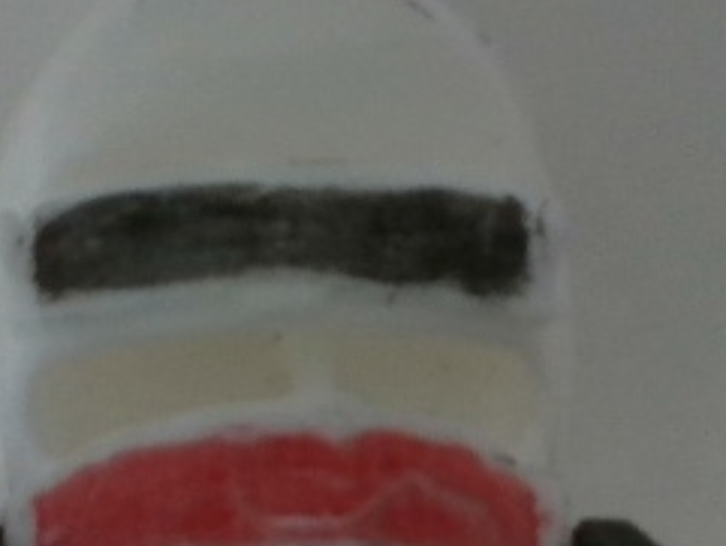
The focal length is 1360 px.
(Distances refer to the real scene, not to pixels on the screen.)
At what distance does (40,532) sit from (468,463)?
3.2cm

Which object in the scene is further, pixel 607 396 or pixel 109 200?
pixel 607 396

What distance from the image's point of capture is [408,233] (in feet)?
0.331

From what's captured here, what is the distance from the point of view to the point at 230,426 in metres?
0.096

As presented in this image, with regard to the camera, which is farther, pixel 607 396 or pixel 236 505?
pixel 607 396

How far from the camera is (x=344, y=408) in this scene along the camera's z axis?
0.319ft

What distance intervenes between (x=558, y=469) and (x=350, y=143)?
0.267 feet

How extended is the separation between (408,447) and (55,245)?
1.18 inches

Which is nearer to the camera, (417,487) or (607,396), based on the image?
(417,487)

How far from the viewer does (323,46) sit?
0.107m

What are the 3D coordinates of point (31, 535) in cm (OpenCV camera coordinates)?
(-2.5, 2.0, 9.9)

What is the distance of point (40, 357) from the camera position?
101mm

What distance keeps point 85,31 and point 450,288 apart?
71 millimetres

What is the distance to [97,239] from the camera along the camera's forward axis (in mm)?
99

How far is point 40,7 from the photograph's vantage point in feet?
0.506

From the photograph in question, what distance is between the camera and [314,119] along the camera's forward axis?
10.4cm

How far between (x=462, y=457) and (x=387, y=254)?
0.61 inches

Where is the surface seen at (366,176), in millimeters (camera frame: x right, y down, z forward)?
(0, -7, 101)

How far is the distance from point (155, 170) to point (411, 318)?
22 mm

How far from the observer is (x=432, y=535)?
0.097 meters

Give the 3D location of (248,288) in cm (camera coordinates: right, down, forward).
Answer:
(-0.8, 0.1, 9.8)
